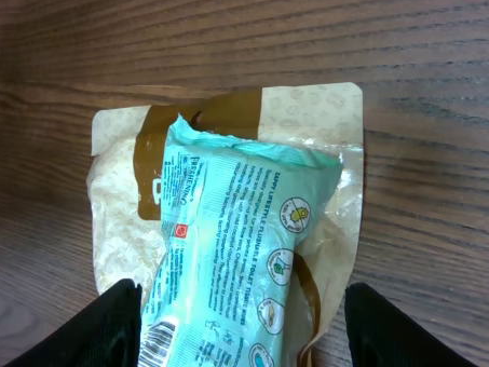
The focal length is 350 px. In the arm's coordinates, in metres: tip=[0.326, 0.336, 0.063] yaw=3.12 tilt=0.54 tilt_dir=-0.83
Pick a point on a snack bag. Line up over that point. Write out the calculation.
Snack bag: pixel (247, 192)
Spot straight below the gripper: (285, 267)
Offset right in the image ≈ -0.016 m
Offset up in the image ≈ 0.025 m
Image right, in the arm's axes = (cos(yaw), sin(yaw)) = (cos(3.12), sin(3.12)) = (-1.000, 0.022)
Image up, in the arm's axes = (-sin(yaw), cos(yaw)) = (-0.022, -1.000)
Move = offset right × image right + offset up × image up = -0.016 × (-1.000, 0.022) + 0.025 × (-0.022, -1.000) = (0.015, -0.025) m
Target = tip + move = (0.326, 0.336) + (0.015, -0.025) = (0.341, 0.311) m
Distance to move = √(0.015² + (-0.025)²) = 0.029 m
Lined up already (within 0.02 m)? 0.029 ≥ 0.02, so no
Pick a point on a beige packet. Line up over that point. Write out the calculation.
Beige packet: pixel (302, 117)
Spot straight below the gripper: (285, 267)
Offset right in the image ≈ -0.004 m
Offset up in the image ≈ 0.056 m
Image right, in the arm's axes = (cos(yaw), sin(yaw)) = (cos(3.12), sin(3.12)) = (-1.000, 0.022)
Image up, in the arm's axes = (-sin(yaw), cos(yaw)) = (-0.022, -1.000)
Move = offset right × image right + offset up × image up = -0.004 × (-1.000, 0.022) + 0.056 × (-0.022, -1.000) = (0.003, -0.056) m
Target = tip + move = (0.326, 0.336) + (0.003, -0.056) = (0.329, 0.280) m
Distance to move = √(0.003² + (-0.056)²) = 0.056 m
Lined up already (within 0.02 m)? 0.056 ≥ 0.02, so no
